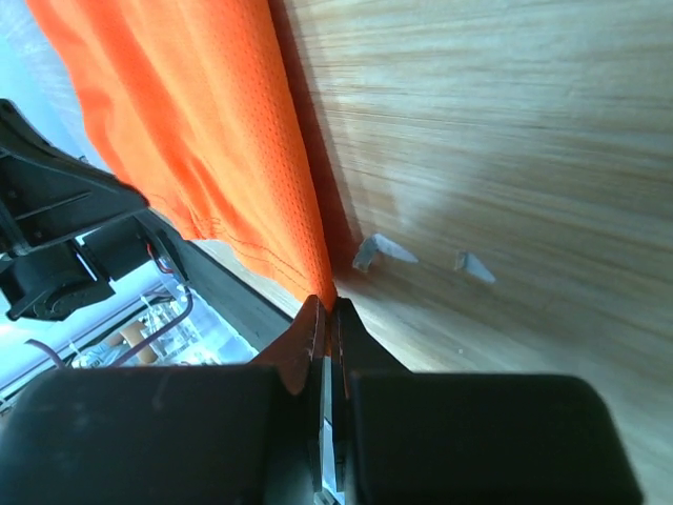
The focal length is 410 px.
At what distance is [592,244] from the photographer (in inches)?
2.64

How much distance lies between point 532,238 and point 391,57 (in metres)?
0.04

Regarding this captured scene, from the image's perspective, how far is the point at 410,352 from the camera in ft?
0.48

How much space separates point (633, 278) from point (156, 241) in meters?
0.47

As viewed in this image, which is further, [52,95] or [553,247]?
[52,95]

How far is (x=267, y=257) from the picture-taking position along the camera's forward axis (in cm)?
17.2

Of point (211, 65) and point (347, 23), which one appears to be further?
point (211, 65)

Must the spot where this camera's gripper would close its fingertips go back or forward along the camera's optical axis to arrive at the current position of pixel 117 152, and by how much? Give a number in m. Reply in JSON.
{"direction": "forward", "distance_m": 0.107}

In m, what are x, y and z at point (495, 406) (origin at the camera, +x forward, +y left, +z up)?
(0.032, -0.012, -0.012)

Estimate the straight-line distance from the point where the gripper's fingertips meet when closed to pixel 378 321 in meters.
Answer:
0.02

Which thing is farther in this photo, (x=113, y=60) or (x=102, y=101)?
(x=102, y=101)

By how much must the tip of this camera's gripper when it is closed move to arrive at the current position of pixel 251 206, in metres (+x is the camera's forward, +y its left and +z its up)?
(0.006, 0.030, 0.035)

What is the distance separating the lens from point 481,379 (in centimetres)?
3.4

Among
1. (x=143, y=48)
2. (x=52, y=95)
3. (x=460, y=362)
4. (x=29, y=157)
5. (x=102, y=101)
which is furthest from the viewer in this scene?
(x=52, y=95)

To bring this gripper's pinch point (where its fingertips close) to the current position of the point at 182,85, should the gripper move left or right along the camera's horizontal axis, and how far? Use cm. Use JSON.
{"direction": "left", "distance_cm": 5.2}

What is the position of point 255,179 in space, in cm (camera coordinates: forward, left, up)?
(13.6, 2.7, 2.4)

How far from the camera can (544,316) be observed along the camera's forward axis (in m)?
0.09

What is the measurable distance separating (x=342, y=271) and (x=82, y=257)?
41.3 cm

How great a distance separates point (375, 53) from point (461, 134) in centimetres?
2.3

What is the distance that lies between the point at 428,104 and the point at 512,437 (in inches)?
2.42

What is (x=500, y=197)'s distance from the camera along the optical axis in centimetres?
7.6

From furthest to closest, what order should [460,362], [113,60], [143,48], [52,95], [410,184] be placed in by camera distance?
[52,95], [113,60], [143,48], [460,362], [410,184]

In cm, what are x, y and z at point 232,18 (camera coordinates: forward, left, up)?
(9.5, 2.4, 5.4)

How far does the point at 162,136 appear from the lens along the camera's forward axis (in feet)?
0.61

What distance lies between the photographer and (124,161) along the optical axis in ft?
0.84

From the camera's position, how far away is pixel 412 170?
90mm

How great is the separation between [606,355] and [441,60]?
6.3cm
